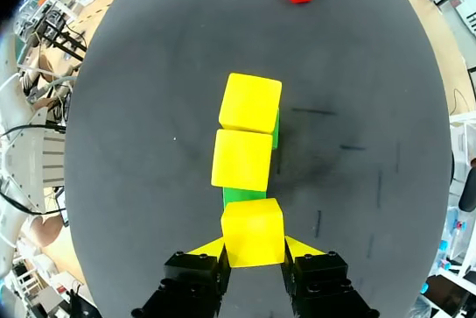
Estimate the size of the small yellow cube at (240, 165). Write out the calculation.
Physical size ≈ 3.0 cm
Edge pixels: (238, 188), (245, 131)
Size in the image = √((245 − 238)² + (188 − 131)²) = 57 px
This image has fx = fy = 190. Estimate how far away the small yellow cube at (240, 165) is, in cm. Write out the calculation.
Depth = focal length × physical size / size in the image = 190 × 3.0 / 57 = 10.0 cm
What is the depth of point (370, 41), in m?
0.188
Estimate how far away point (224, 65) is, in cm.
17.7
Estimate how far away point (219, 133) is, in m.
0.094
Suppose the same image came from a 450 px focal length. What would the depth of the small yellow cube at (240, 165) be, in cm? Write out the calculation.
Depth = focal length × physical size / size in the image = 450 × 3.0 / 57 = 23.7 cm
